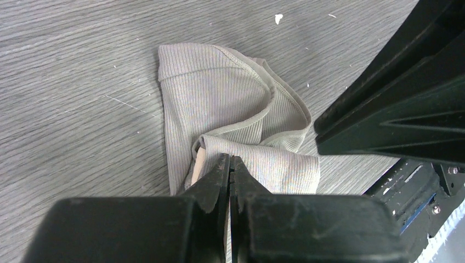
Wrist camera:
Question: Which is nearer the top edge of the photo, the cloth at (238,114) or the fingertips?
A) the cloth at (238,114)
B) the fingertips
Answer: A)

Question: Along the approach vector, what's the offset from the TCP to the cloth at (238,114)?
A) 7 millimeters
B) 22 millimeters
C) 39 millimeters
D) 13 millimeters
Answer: C)

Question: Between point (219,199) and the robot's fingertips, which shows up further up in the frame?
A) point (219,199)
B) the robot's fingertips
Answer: B)

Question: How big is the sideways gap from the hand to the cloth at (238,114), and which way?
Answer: 7 millimeters to the right

